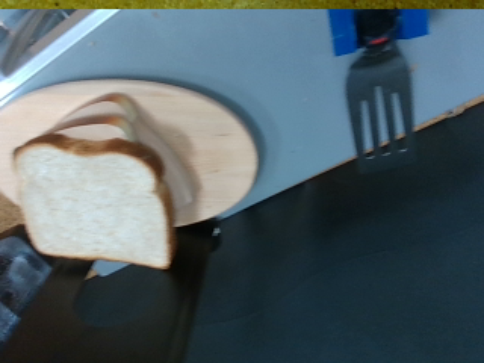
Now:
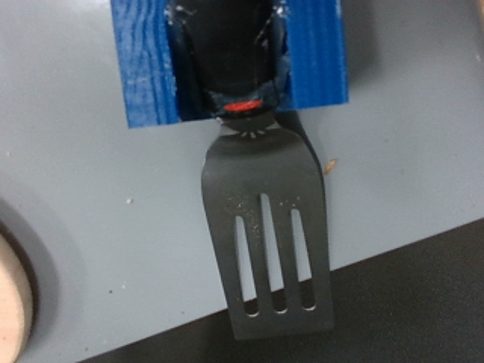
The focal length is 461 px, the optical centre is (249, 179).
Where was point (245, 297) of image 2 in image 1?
[365, 148]
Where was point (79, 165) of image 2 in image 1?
[281, 82]
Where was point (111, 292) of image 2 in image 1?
[293, 152]
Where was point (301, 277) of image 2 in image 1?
[397, 131]
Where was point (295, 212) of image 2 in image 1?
[395, 94]
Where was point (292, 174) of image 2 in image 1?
[394, 73]
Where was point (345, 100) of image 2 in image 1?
[428, 33]
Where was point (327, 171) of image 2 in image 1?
[413, 70]
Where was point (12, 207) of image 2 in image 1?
[245, 108]
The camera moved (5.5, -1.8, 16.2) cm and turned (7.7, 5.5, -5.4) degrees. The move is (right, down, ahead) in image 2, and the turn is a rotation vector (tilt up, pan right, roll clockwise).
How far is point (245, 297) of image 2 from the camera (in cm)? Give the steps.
Match in image 1: (365, 148)
Lens distortion: small
Corrected for the turn = (365, 148) rotated by (-7.7, -5.5, 5.4) degrees = (319, 219)
Parallax in y = 219 - 297 = -78 px
Pixels from centre = 219 - 179 = 40 px
Depth = (focal length * move down - pixels from centre * move ahead) / parallax = (461 * (-1.8) - 40 * 16.2) / (-78) = (-829.8 - 648) / (-78) = -1477.8 / (-78) = 18.9 cm
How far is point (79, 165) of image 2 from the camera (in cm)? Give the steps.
Match in image 1: (281, 82)
Lens distortion: small
Corrected for the turn = (281, 82) rotated by (-7.7, -5.5, 5.4) degrees = (242, 147)
Parallax in x = 242 - 79 = 163 px
Pixels from centre = 242 - 249 = -7 px
Depth = (focal length * move right - pixels from centre * move ahead) / parallax = (461 * 5.5 - (-7) * 16.2) / 163 = (2535.5 - (-113.4)) / 163 = 2648.9 / 163 = 16.3 cm
